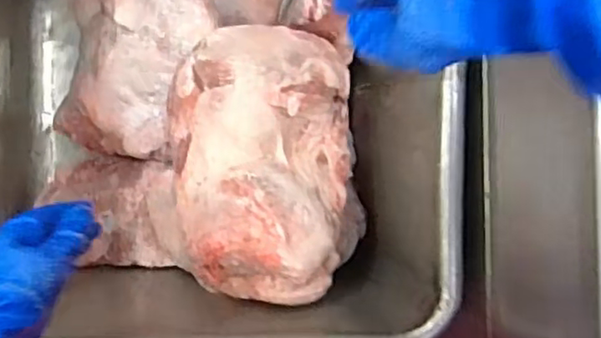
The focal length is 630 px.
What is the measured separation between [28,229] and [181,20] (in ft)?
1.56

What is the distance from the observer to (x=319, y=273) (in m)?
0.81

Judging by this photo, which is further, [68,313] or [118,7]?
[68,313]

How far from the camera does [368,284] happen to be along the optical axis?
3.109ft

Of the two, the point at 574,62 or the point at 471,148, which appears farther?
the point at 471,148

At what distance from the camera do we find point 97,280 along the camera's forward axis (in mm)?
1031

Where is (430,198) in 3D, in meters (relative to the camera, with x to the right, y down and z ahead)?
(0.149, 0.033, 0.727)

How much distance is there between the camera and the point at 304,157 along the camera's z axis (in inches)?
33.83

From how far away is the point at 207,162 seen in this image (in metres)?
0.85

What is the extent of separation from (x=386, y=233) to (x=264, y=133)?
236mm

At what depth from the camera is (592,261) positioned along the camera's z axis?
495 mm

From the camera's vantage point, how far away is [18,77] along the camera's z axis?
1.07m

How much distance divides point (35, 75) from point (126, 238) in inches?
13.87

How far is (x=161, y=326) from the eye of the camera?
102.4 centimetres

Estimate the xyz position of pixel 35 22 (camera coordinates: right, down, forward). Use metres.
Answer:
(-0.478, -0.264, 1.102)

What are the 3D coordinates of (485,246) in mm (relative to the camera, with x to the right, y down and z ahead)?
(197, 83, 683)

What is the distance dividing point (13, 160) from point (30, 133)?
0.07 metres

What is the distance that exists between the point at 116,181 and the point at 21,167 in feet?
0.63

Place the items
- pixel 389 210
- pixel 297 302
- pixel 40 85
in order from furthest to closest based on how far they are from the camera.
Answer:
pixel 40 85, pixel 389 210, pixel 297 302

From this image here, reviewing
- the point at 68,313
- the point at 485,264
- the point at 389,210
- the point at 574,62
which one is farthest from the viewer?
the point at 68,313

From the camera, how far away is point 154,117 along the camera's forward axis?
38.90 inches

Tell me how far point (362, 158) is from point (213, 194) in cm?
27.7

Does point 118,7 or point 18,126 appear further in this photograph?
point 18,126
